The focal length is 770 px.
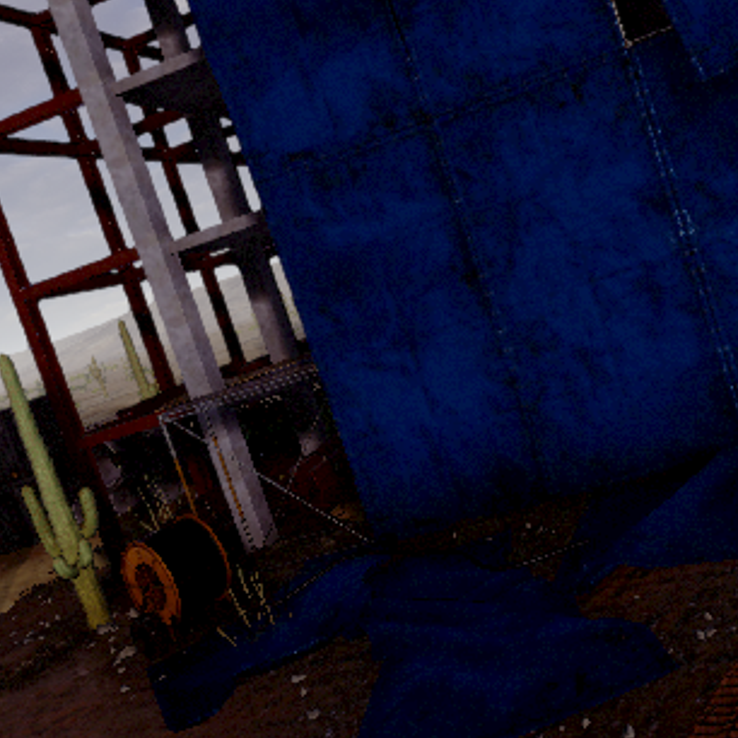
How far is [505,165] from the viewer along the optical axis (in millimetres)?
14422

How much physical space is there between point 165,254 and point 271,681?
1055 centimetres

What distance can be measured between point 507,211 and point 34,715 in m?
12.3

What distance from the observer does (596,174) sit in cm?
1383

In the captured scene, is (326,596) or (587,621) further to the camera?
(326,596)

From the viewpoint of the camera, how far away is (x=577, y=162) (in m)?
13.9

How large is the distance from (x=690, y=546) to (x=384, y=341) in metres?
7.35

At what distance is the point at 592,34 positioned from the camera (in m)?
13.3

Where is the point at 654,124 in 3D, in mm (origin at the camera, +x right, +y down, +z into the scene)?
(5278, -4546, 13225)

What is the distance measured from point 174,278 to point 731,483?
13.6 meters

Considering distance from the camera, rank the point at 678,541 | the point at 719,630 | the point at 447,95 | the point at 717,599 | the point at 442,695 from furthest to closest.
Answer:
the point at 447,95 > the point at 678,541 > the point at 442,695 > the point at 717,599 > the point at 719,630

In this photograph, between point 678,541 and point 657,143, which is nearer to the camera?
point 678,541

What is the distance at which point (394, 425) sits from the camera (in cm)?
1651

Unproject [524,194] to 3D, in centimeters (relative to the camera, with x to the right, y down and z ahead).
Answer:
(301, -340, 1441)

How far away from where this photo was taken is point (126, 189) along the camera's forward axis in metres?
19.5

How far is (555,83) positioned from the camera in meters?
13.7

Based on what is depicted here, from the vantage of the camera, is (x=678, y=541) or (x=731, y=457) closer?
(x=678, y=541)

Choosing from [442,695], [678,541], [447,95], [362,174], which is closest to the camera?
[442,695]

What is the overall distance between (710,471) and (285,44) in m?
11.6

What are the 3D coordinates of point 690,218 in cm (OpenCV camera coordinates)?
(600, -280, 1338)

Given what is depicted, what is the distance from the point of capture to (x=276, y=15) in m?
15.4

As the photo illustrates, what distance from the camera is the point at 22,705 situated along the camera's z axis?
652 inches

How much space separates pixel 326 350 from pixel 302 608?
4.94 m
